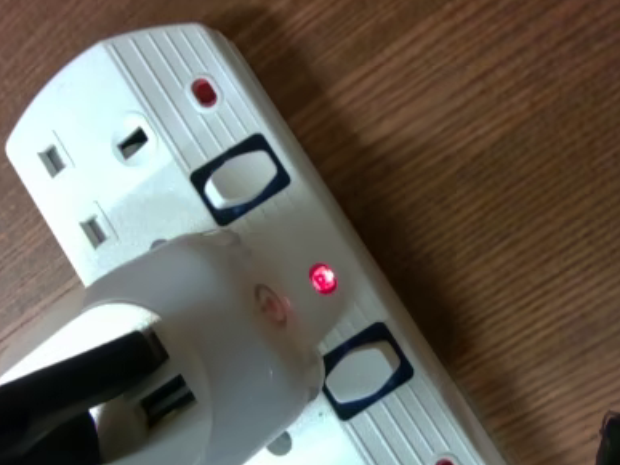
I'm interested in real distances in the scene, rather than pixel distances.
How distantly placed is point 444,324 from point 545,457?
43 mm

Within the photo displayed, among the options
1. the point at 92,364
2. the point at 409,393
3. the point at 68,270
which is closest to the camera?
the point at 92,364

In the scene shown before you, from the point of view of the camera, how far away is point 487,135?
129 mm

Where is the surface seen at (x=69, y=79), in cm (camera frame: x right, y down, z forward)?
(-6.1, -3.9, 13.8)

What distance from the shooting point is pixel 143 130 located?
0.436 ft

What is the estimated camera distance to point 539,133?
0.125 meters

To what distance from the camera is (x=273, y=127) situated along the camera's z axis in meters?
0.130

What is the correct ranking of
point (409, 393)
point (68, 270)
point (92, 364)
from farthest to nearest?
point (68, 270), point (409, 393), point (92, 364)

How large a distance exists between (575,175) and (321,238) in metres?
0.064

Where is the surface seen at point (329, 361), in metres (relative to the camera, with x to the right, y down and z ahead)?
(0.005, 0.030, 0.121)

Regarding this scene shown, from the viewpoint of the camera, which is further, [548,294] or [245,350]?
[548,294]

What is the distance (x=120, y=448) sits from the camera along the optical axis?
3.86 inches

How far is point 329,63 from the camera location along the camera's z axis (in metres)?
0.141

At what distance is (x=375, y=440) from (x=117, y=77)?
0.354ft

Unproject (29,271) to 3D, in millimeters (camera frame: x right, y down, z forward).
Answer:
(-94, 13, 181)

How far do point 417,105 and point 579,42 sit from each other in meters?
0.041

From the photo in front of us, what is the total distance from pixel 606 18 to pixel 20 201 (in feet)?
0.595

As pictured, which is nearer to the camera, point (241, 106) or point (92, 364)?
point (92, 364)

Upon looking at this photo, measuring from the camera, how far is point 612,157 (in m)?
0.119

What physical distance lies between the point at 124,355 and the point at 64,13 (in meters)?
0.128

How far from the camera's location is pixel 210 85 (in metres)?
0.132

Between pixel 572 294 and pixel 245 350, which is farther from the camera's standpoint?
pixel 572 294

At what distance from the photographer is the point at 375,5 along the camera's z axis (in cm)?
13.6
